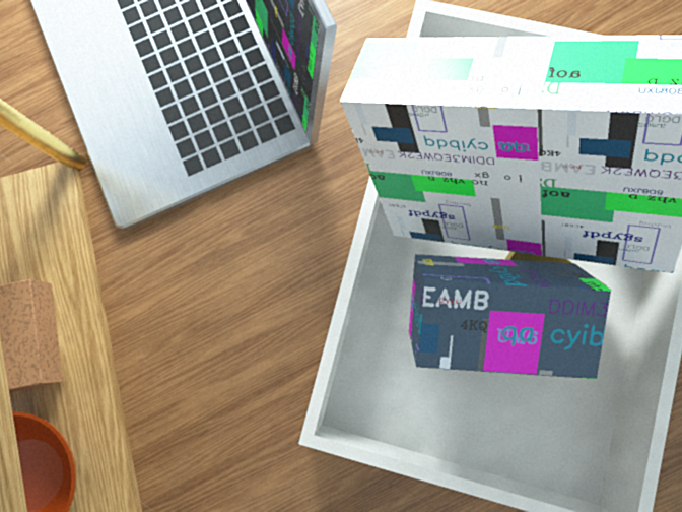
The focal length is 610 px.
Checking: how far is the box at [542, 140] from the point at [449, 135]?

0.055 m

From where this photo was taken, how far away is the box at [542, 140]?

0.355 m

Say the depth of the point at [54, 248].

0.567 m

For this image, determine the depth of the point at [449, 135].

0.377 m

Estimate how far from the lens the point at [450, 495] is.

0.528 m

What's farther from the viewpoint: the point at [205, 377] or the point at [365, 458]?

the point at [205, 377]

